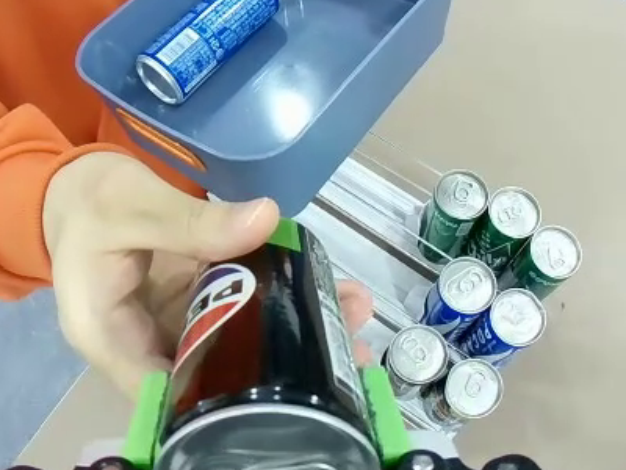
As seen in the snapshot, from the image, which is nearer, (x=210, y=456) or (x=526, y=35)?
(x=210, y=456)

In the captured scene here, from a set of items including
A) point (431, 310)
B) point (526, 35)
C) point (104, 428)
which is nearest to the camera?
point (431, 310)

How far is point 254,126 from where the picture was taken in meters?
0.450

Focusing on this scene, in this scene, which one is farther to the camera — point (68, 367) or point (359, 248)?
point (68, 367)

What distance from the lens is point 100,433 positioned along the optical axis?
57.1 centimetres

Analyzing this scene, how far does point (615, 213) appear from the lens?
65.4 centimetres

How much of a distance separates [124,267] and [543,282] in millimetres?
394

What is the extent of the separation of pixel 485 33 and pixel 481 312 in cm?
47.9

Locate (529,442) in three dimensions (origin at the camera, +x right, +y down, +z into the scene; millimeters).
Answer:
(238, 225, 555)

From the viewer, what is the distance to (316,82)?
465mm

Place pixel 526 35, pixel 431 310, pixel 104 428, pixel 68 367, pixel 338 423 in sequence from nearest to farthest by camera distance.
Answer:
pixel 338 423, pixel 431 310, pixel 104 428, pixel 526 35, pixel 68 367

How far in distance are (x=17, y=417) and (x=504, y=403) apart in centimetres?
140.4

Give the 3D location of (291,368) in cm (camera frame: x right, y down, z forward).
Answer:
(-0.4, 2.7, 11.3)

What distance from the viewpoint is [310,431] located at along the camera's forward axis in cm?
10.4

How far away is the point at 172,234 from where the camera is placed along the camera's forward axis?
0.671 ft

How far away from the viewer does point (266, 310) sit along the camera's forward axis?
13.3 cm

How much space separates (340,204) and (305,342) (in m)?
0.546

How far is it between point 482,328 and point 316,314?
39.4 centimetres

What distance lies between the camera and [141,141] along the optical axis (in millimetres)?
414

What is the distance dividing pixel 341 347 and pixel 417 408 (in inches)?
18.44

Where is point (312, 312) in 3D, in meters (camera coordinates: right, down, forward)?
(0.000, 0.019, 0.137)

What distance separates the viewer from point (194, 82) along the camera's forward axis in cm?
43.7
